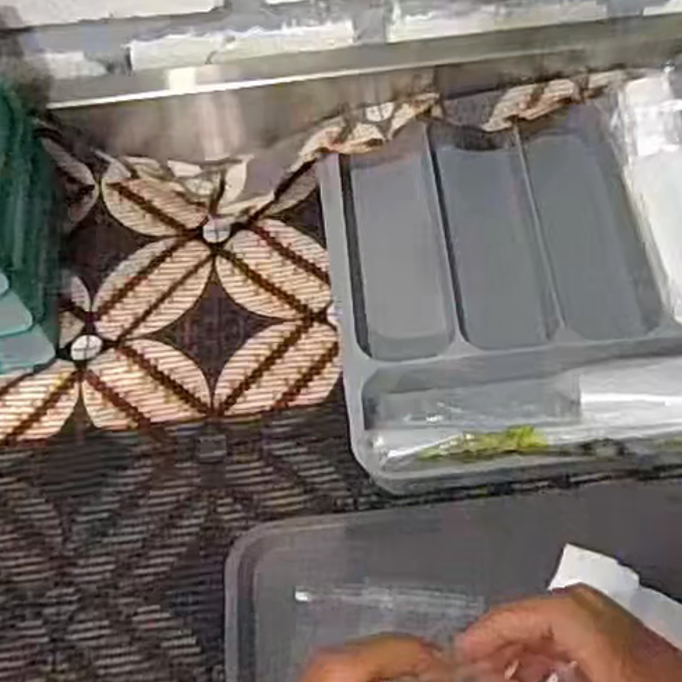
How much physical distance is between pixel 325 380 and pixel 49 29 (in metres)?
0.358

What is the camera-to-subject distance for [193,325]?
0.746 metres

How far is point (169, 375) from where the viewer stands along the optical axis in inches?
28.22

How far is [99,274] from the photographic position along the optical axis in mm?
786

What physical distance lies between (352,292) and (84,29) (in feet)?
0.996

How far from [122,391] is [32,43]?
0.292 m

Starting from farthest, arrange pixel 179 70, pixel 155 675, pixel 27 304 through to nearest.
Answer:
1. pixel 179 70
2. pixel 27 304
3. pixel 155 675

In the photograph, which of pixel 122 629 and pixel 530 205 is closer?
pixel 122 629

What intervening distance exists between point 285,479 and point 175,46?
36.8 cm

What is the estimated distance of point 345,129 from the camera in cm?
76.7

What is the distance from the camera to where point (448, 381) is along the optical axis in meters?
0.686

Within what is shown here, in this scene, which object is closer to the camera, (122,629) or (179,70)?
(122,629)

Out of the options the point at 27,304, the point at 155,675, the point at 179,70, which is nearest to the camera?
the point at 155,675

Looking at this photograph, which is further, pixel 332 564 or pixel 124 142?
pixel 124 142

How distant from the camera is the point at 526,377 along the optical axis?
0.683 meters

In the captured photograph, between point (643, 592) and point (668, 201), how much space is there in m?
0.300

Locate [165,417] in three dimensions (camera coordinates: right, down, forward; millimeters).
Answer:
(-136, 59, 704)

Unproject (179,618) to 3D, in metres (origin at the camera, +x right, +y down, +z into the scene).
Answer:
(-0.111, 0.191, 0.628)

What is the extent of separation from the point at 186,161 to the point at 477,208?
0.267m

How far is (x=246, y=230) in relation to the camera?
2.585 feet

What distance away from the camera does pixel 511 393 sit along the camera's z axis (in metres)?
0.685

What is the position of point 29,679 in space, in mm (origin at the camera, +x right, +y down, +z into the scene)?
(-208, 226, 613)

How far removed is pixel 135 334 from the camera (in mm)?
744
